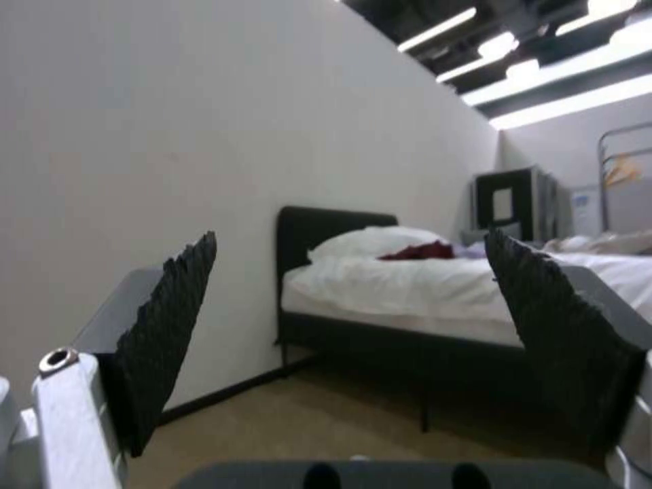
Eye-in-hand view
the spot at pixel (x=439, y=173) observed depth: 3.45 m
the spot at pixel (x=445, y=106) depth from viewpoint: 3.58 m
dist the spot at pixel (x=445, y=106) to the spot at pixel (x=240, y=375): 3.02 m
